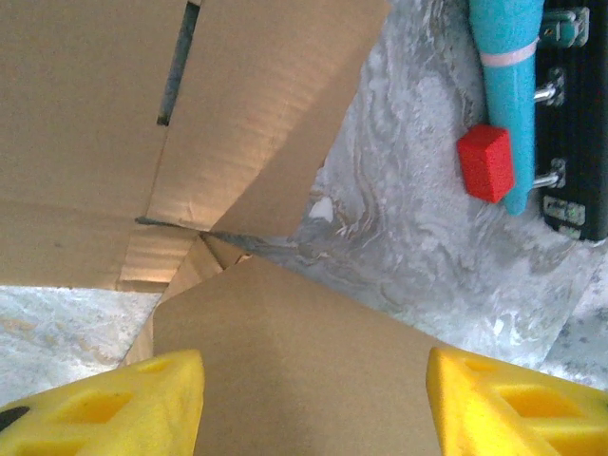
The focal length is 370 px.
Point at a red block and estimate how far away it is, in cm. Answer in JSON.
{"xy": [484, 149], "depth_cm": 29.4}
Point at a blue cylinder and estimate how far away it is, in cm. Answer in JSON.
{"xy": [505, 26], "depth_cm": 24.5}
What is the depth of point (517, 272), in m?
0.464
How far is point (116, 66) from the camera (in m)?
0.166
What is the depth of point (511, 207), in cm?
36.5
